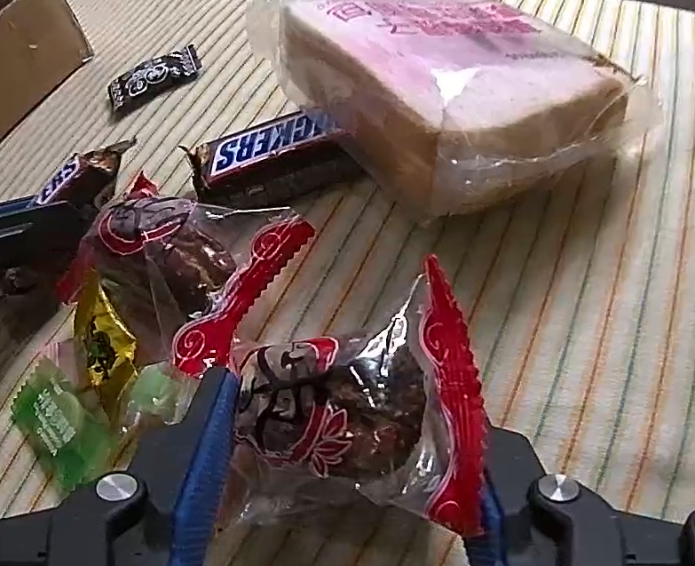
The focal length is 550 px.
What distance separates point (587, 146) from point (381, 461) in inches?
4.20

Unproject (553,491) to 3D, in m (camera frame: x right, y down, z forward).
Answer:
(0.032, 0.033, 0.077)

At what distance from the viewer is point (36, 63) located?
0.262 meters

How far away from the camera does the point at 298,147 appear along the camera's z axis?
177mm

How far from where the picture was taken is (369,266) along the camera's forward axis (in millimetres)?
168

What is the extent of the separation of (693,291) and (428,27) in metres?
0.113

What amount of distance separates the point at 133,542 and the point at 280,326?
0.321 feet

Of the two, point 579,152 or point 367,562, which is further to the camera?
point 579,152

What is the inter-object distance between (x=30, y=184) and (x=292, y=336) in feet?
0.562

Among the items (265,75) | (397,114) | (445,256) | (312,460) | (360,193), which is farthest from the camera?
(265,75)

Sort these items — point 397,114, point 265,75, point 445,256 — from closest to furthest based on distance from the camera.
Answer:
point 397,114 → point 445,256 → point 265,75

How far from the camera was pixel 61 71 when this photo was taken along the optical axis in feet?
0.918

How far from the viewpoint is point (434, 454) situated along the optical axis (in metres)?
0.093

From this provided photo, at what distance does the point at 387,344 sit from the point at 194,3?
0.278 m

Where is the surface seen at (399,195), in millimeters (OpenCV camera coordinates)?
(15, -25, 155)

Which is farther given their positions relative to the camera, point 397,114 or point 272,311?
point 272,311

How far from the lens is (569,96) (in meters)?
0.136

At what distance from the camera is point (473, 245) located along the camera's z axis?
16.3cm

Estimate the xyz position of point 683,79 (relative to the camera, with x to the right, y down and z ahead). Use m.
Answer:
(0.135, -0.078, 0.177)

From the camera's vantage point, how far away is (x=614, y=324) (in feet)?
0.453

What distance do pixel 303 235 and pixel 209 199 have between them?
4.5 cm

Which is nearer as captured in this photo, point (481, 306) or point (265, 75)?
point (481, 306)

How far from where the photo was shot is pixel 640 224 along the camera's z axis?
0.498 feet
